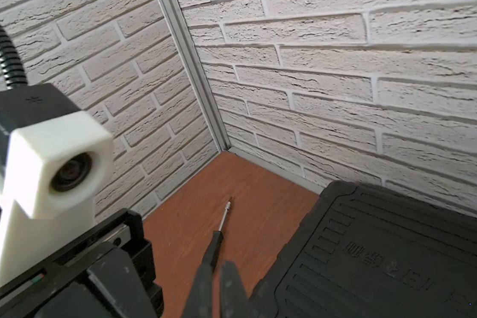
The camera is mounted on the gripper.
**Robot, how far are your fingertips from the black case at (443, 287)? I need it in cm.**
38.3

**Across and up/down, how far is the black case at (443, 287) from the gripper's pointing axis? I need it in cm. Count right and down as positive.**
(26.4, 22.9)

